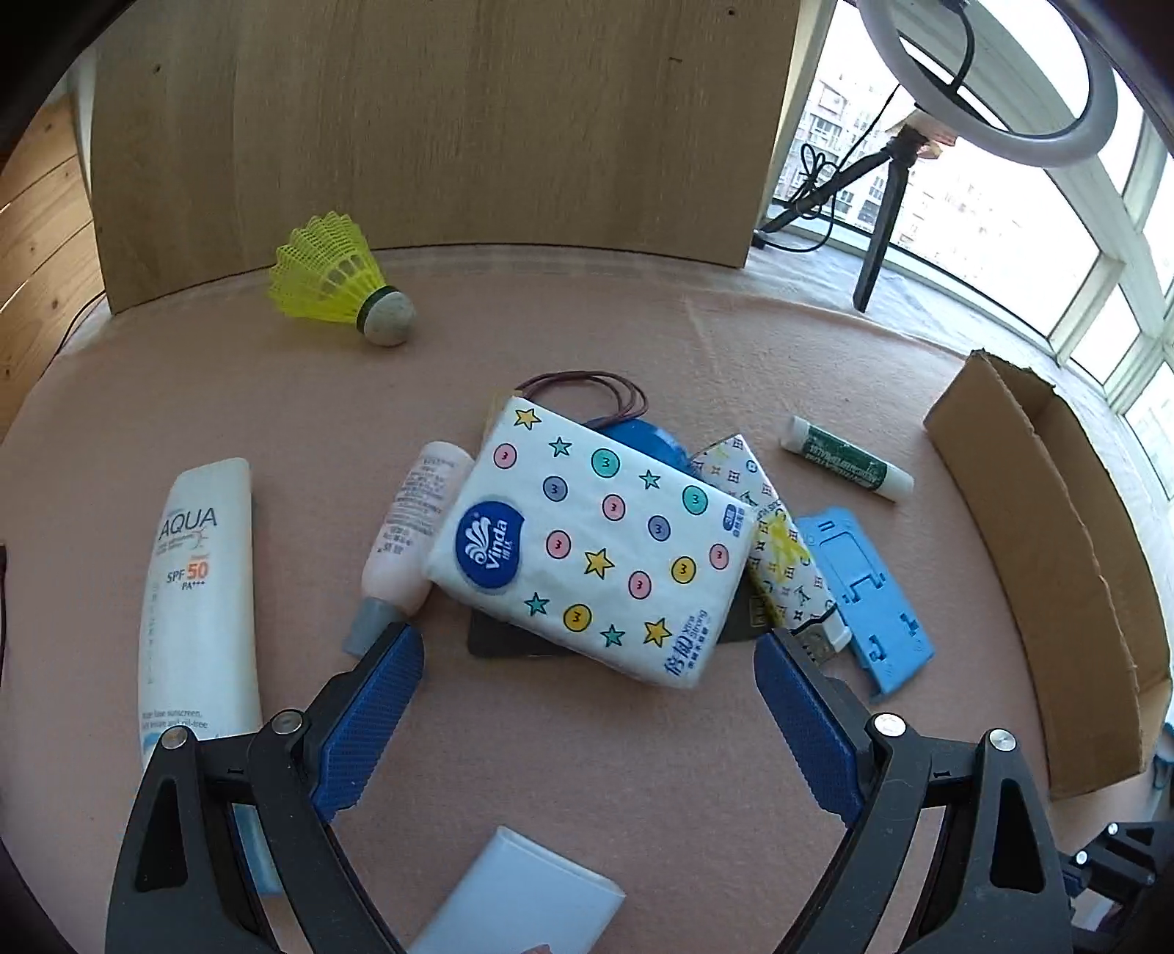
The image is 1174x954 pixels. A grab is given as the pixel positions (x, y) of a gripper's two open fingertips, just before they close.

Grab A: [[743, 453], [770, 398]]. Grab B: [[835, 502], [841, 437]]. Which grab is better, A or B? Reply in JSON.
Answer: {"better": "B", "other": "misses"}

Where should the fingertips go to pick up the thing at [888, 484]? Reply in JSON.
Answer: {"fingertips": [[766, 434], [911, 499]]}

